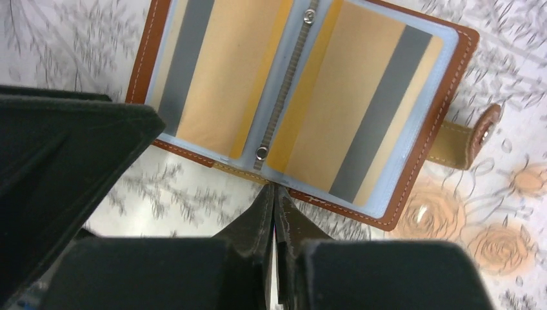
In the comparison between the point at (231, 288) and the point at (459, 221), the closer to the camera is the point at (231, 288).
In the comparison between the point at (72, 180) and the point at (523, 17), the closer to the camera is the point at (72, 180).
In the comparison between the point at (298, 128) and the point at (133, 177), the closer to the camera is the point at (298, 128).
Along the camera's viewing axis, the point at (169, 77) is 5.6 inches out.
From the point at (133, 177) to the point at (298, 128) it is 3.9 inches.
